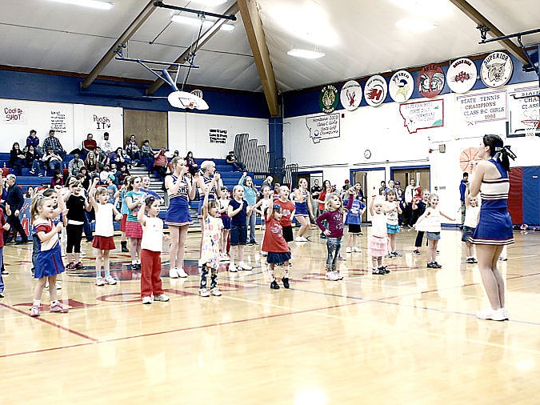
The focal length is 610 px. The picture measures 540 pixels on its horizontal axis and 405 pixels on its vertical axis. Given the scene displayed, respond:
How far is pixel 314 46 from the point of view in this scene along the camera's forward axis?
78.1 feet

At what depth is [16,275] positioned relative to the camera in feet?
34.1

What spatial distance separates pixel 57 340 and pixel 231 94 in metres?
24.8

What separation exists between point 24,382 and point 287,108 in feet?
87.5

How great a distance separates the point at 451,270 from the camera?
10228mm

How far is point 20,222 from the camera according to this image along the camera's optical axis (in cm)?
1809

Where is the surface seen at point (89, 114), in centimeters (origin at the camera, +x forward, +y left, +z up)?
(2547, 756, 366)

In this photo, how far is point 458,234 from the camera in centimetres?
1952

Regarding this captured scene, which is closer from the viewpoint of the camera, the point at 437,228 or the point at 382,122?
the point at 437,228

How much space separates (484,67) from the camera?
2128cm

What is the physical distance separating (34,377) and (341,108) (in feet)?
78.4

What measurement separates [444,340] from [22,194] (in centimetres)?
1377

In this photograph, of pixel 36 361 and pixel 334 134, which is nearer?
pixel 36 361

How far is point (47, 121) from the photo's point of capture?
24.4 meters

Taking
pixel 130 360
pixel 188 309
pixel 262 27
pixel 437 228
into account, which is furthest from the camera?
pixel 262 27

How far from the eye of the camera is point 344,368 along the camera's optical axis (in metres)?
4.47

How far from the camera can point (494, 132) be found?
21106 mm

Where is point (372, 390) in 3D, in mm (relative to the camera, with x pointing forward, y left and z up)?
(3939, -666, -1225)

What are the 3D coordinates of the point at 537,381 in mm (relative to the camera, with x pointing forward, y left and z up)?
(4079, -1806, -1208)

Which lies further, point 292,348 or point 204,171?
point 204,171

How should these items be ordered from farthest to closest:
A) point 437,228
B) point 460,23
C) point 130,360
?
point 460,23, point 437,228, point 130,360

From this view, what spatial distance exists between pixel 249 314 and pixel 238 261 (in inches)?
211

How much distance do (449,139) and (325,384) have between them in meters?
20.0
